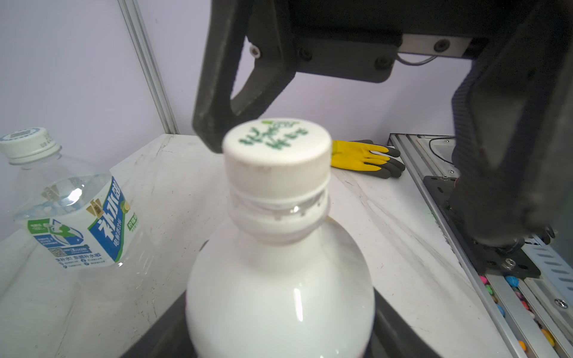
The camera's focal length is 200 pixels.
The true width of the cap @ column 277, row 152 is 2.7 centimetres.
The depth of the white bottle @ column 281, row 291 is 6.1 centimetres.
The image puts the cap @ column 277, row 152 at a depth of 4.9 centimetres.
